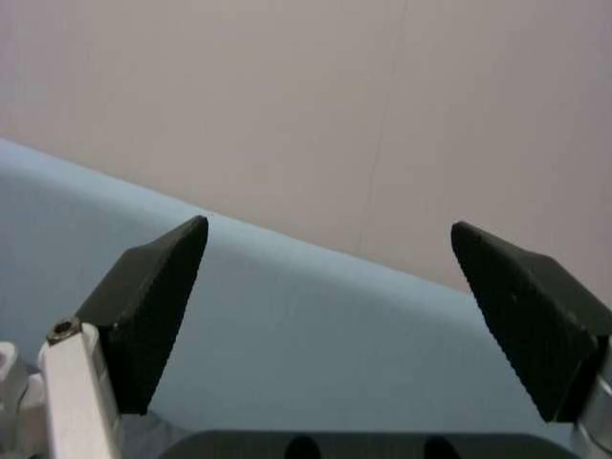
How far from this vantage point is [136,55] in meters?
0.783

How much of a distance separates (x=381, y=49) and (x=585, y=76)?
44.5cm

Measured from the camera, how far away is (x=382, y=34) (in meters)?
0.712

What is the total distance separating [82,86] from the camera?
812 mm

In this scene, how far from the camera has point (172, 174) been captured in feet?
2.686

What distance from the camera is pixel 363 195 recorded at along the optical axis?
2.537ft

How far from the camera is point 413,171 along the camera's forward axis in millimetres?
750

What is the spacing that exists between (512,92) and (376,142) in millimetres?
311

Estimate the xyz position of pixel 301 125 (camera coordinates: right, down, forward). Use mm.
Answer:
(-3, -194, 765)

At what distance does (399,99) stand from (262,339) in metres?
0.520

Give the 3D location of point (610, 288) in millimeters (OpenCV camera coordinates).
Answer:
(711, 100, 713)

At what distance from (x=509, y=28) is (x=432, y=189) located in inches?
12.07

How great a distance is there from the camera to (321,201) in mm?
786

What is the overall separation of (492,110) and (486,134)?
0.042 meters

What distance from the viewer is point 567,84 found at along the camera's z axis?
682 mm

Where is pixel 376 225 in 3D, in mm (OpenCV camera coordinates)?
(184, -11, 779)

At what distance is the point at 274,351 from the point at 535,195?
0.660m

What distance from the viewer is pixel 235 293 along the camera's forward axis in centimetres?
68.6
